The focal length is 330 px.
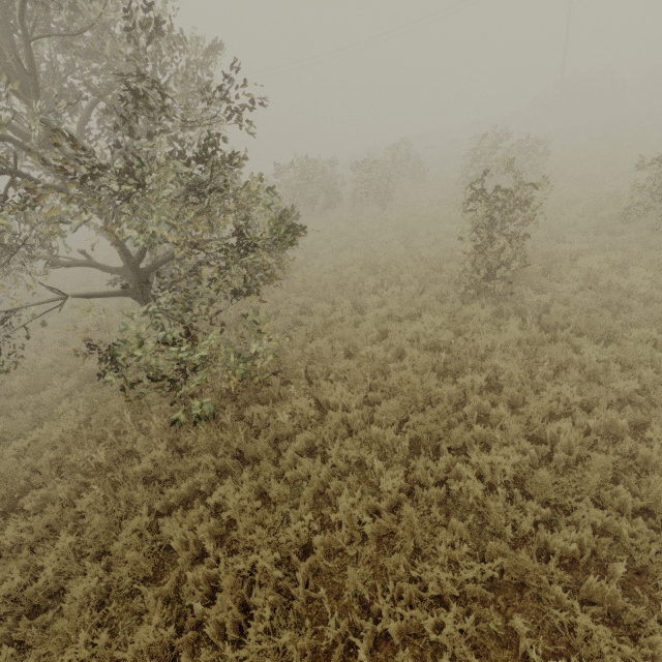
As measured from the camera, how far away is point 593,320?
255 inches

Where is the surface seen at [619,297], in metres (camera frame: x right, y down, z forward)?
(6.12, -0.71, 7.03)

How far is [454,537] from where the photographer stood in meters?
4.14

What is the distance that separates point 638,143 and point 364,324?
788 inches

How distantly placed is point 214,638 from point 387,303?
771 cm

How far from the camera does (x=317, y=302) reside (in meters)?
10.1

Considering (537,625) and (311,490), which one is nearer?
(537,625)

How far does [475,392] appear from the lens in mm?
6125

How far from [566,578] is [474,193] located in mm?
6739

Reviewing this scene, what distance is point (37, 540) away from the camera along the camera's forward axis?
5.60 meters

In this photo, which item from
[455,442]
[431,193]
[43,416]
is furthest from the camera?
[431,193]

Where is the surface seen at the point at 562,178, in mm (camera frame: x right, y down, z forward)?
(10351, -6831, 14820)

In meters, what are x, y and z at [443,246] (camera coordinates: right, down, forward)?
(4.11, -3.09, 12.12)

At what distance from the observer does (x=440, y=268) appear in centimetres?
1084

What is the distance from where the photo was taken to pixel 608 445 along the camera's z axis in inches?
193

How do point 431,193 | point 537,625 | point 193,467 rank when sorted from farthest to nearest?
point 431,193
point 193,467
point 537,625

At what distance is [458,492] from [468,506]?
0.24m

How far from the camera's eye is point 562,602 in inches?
137

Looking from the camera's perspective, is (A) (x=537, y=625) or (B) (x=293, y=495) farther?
(B) (x=293, y=495)

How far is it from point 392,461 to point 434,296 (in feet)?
15.7

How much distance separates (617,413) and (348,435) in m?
4.12

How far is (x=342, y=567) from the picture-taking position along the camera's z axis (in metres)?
4.33

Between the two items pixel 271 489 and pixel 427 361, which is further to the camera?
pixel 427 361
